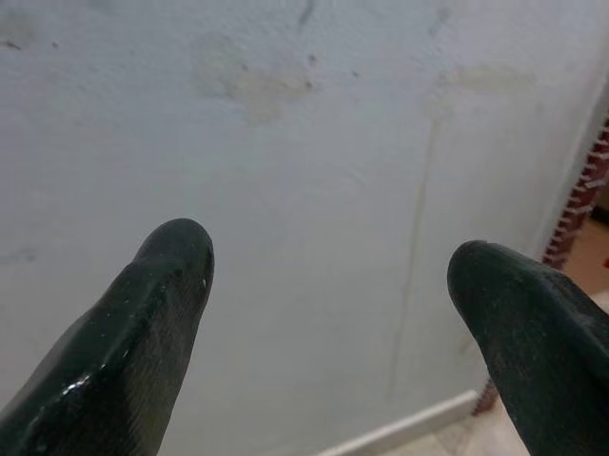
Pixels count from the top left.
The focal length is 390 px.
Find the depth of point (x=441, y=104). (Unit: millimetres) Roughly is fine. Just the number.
467
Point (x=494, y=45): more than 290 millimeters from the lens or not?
Yes.
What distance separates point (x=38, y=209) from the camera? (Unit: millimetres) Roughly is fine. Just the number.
353
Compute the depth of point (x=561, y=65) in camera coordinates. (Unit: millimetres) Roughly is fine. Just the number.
508
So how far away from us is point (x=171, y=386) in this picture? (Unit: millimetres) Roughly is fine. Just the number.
74
